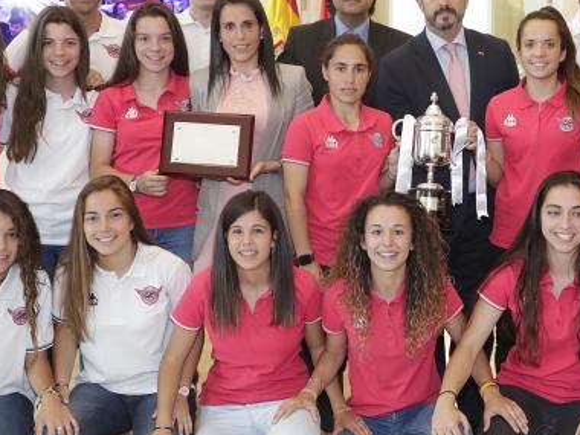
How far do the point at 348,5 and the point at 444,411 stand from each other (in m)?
1.74

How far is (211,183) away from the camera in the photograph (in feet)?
11.1

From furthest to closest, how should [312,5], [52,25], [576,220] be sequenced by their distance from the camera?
[312,5] → [52,25] → [576,220]

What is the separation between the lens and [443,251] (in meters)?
2.89

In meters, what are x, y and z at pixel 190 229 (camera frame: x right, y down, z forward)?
(-0.34, 0.04, 3.40)

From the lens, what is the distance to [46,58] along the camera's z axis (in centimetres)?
325

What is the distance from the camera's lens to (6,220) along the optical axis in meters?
2.86

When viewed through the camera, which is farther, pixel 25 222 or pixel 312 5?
pixel 312 5

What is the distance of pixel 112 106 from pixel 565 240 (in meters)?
1.57

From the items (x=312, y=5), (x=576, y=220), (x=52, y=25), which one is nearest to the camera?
(x=576, y=220)

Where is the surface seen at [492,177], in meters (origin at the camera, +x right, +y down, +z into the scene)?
(0.67, -0.13, 3.10)

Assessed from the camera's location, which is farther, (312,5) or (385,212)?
(312,5)

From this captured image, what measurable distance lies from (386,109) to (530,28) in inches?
24.7

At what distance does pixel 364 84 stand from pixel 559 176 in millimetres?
740

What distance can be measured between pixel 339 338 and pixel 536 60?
106cm

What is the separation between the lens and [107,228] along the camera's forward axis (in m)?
2.88

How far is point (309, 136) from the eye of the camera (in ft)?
10.2

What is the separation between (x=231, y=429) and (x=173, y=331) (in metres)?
0.34

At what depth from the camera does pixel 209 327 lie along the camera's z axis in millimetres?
2861

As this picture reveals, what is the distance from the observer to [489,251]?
3232 mm

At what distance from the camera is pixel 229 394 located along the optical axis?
2910mm

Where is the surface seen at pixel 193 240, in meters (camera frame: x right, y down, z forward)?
(-0.33, 0.08, 3.41)
